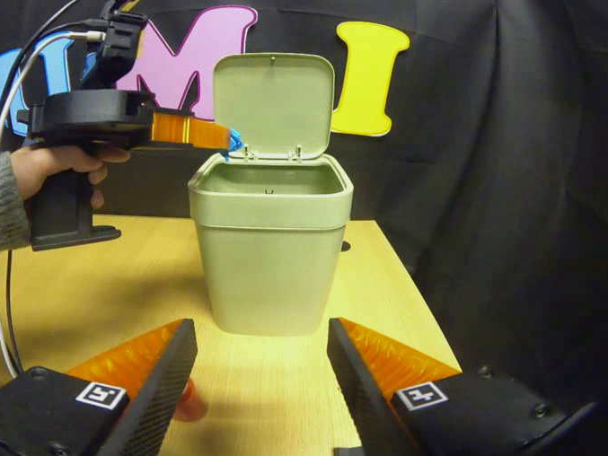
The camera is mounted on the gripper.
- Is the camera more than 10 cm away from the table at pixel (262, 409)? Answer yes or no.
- yes
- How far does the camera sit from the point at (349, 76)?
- 53.0 cm
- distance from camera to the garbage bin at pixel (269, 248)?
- 33.5 cm
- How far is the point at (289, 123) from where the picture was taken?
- 44.2 cm
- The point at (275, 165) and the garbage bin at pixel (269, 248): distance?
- 20.8 cm
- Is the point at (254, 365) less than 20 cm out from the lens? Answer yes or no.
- no
